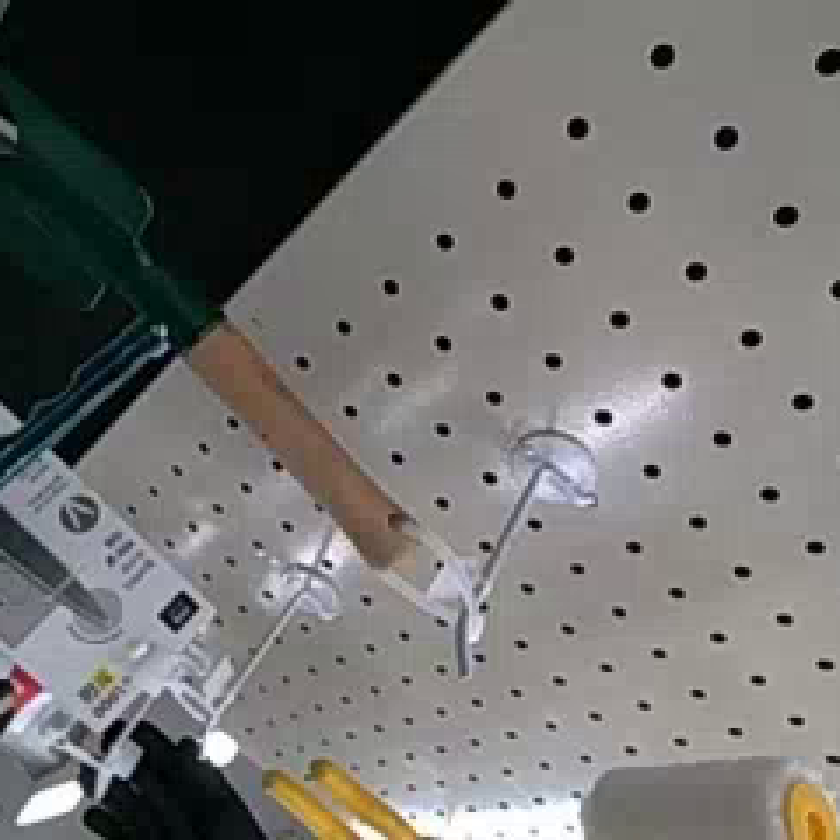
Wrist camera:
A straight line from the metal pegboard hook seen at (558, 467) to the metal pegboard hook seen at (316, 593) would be 16.9 cm long.
